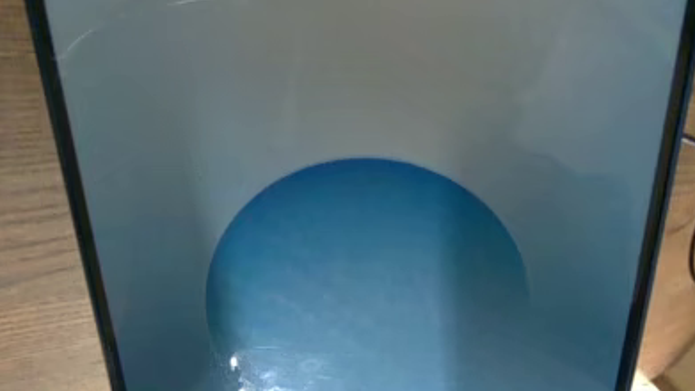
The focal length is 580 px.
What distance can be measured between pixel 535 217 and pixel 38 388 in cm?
18.1

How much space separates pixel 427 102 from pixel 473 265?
2.4 cm

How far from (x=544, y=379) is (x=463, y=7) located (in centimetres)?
5.5

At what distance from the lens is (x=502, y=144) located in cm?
7.6

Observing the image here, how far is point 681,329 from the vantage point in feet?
2.387

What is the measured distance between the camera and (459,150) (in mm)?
77

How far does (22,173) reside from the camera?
14.9cm

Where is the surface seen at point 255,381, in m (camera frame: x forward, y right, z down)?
(0.088, -0.014, 0.029)

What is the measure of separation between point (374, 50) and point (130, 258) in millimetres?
44

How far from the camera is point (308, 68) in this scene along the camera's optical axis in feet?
0.245

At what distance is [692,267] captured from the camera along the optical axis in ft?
1.795

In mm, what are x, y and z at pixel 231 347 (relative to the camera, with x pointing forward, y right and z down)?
(86, -17, 23)

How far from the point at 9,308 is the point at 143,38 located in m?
0.129

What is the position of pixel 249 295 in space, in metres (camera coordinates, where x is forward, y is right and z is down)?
(0.084, -0.014, 0.015)

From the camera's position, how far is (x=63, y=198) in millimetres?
158

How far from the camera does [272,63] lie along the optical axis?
0.075m

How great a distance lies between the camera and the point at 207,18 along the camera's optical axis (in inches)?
2.89

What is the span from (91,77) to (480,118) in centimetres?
5.0
